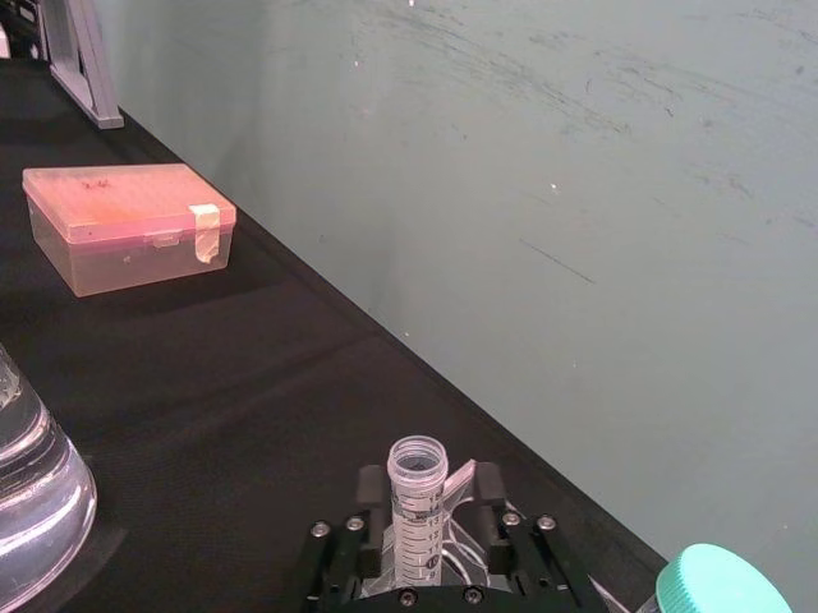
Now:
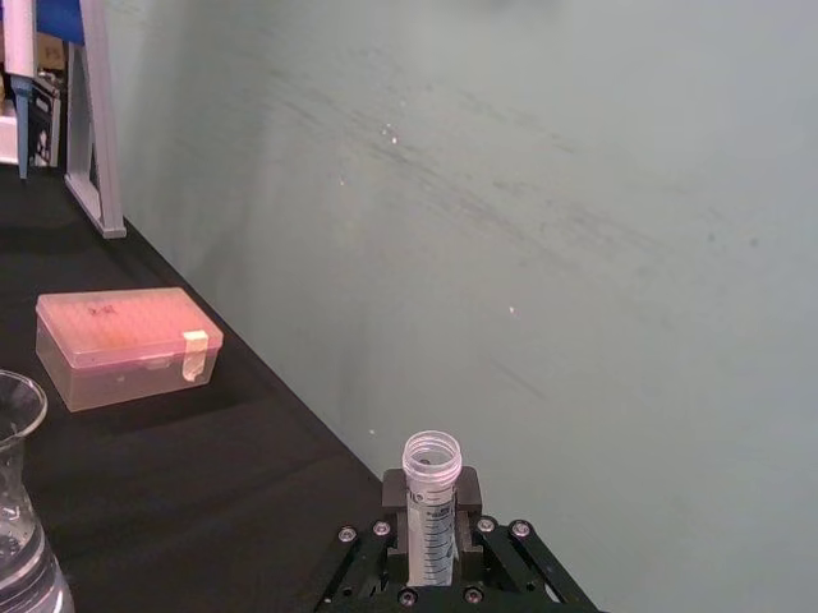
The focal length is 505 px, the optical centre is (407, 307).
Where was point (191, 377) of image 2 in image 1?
[206, 259]
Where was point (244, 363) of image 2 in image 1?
[264, 247]
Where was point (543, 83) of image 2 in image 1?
out of view
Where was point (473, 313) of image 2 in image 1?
[509, 195]
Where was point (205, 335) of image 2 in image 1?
[215, 209]
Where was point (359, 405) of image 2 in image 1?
[391, 307]
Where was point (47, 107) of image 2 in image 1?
[33, 16]
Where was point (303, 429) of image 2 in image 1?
[333, 311]
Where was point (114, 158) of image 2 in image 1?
[96, 31]
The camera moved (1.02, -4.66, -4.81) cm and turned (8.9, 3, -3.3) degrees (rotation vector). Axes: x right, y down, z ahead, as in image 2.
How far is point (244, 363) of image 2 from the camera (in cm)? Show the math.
Match in image 1: (264, 247)
Lens distortion: small
With the camera's turn undone = (264, 247) rotated by (-8.9, -3, 3.3) degrees = (238, 316)
Parallax in y = 316 - 363 = -47 px
Pixels from centre = 316 - 307 = 9 px
Depth = (focal length * move down - pixels from centre * move ahead) / parallax = (505 * (-4.66) - 9 * (-4.81)) / (-47) = (-2353.3 - (-43.29)) / (-47) = -2310.01 / (-47) = 49.1 cm
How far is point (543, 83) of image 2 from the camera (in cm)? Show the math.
Match in image 1: out of view, so can't triangulate
Depth by eye: about 64.7 cm
